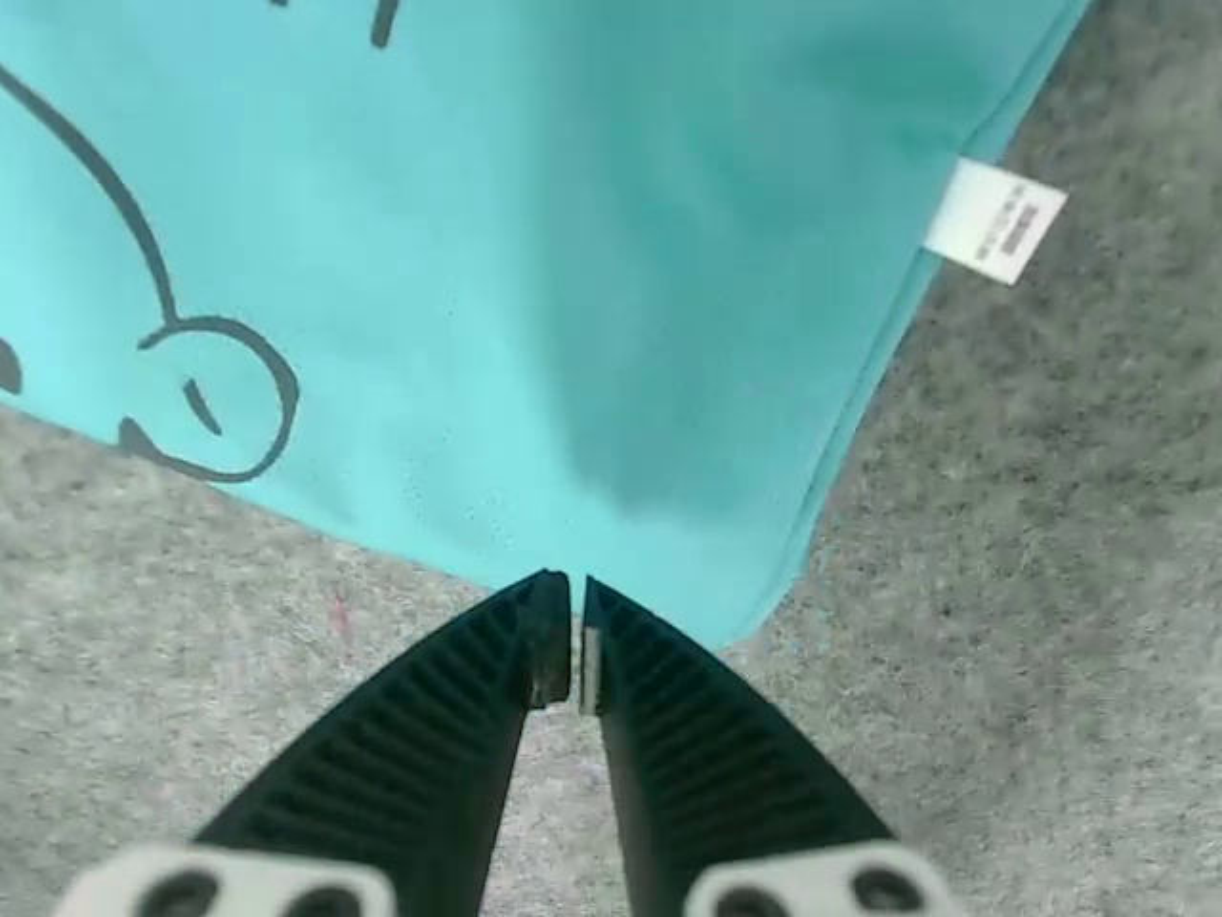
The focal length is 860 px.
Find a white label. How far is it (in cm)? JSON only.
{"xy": [999, 218], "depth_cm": 14.4}
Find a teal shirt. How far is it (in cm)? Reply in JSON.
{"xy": [537, 287], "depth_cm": 15.4}
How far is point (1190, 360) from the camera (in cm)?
16.4
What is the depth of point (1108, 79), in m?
0.138
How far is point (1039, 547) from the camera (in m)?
0.188
